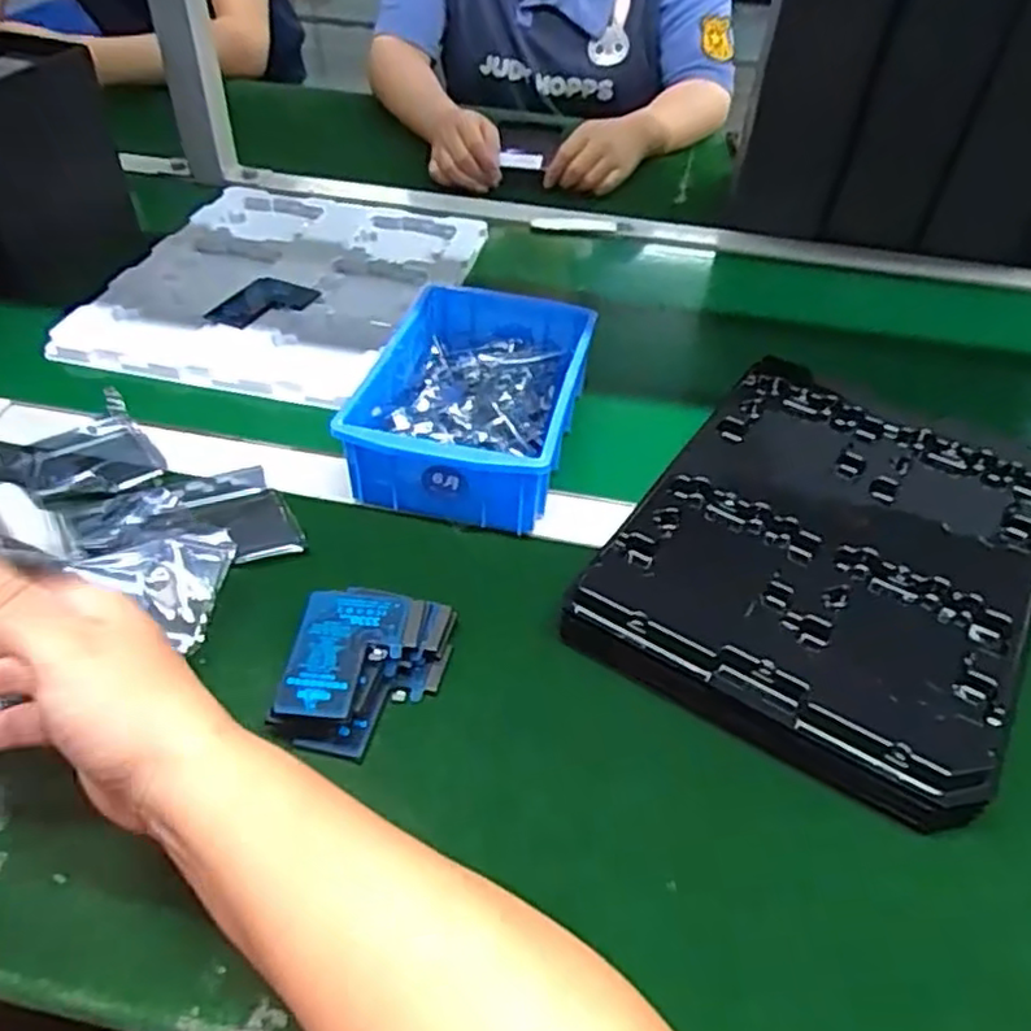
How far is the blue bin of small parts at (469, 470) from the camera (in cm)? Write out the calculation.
Edge pixels: (483, 288), (430, 519)
True span ≈ 16.2 cm
Span in pixels = sqrt((483 - 430)^2 + (519 - 288)^2) = 237 px
Focal length ≈ 800 px
Distance = focal length * true span / span in pixels = 800 * 16.2 / 237 = 54.7 cm
